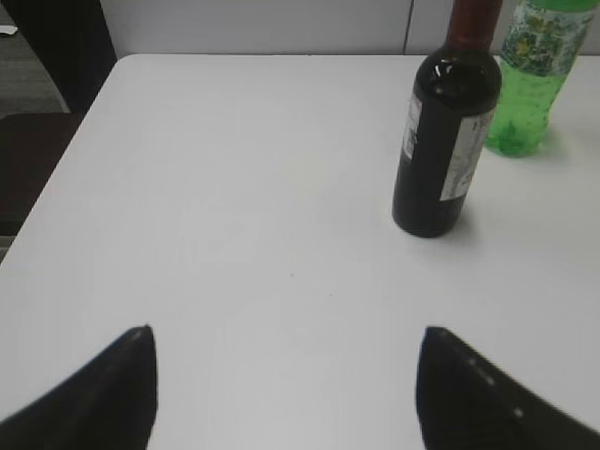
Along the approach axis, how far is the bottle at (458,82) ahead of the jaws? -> Close to 24.3 centimeters.
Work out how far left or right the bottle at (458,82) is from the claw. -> It's 11.6 centimeters to the right.
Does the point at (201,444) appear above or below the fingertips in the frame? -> The point at (201,444) appears below the fingertips in the frame.
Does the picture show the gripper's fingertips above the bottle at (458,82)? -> No.
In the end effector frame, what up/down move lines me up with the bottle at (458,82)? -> That's 4.7 centimeters up, gripper frame.
